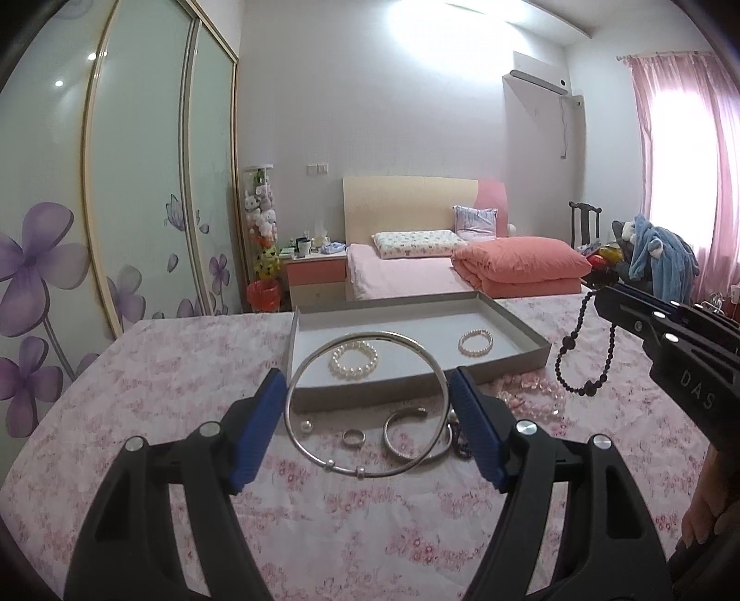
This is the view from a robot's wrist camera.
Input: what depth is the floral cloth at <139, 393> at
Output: 1 ft
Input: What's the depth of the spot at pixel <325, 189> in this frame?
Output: 7 ft
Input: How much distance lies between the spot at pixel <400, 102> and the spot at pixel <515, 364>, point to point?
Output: 8 ft
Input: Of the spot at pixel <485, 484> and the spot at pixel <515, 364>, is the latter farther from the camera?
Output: yes
